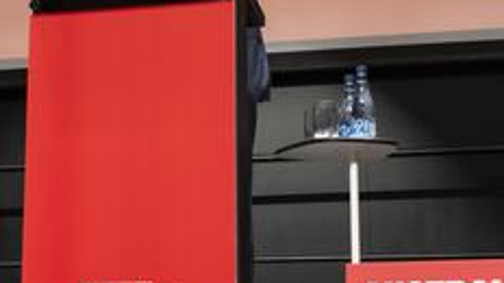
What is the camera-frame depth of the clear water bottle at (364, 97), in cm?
385.7
